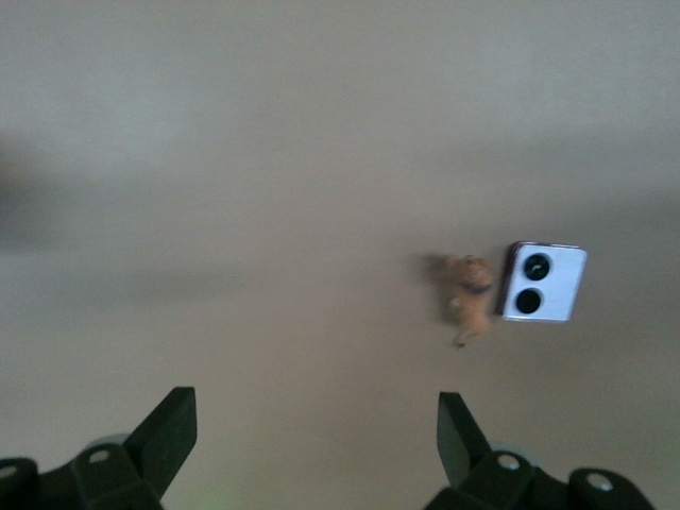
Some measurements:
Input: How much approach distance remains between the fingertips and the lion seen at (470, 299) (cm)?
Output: 25.0 centimetres in the pointing direction.
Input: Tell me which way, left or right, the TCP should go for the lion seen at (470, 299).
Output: Going by the photo, right.
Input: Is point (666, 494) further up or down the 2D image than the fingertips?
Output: Point (666, 494) is further down in the 2D image.
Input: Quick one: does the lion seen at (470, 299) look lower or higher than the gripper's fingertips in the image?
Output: The lion seen at (470, 299) is higher in the image.
